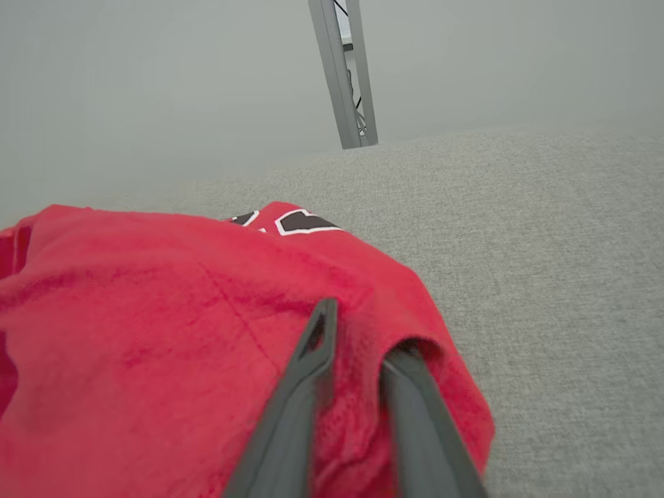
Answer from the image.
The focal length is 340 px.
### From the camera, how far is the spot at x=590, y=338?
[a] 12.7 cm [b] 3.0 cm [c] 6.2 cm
a

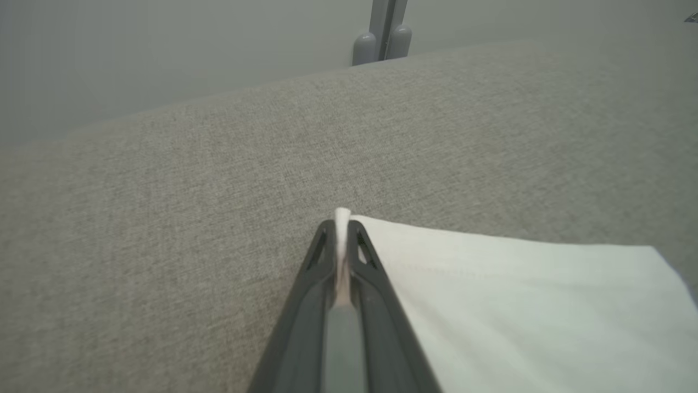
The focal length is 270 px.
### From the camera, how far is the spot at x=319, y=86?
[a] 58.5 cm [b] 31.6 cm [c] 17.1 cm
c

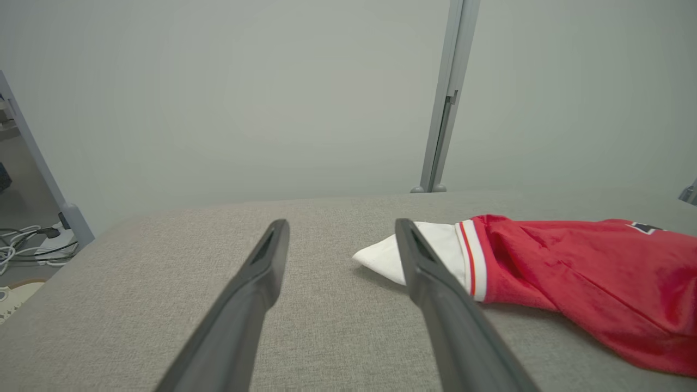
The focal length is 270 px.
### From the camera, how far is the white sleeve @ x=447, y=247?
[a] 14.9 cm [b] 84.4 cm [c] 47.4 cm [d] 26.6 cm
d

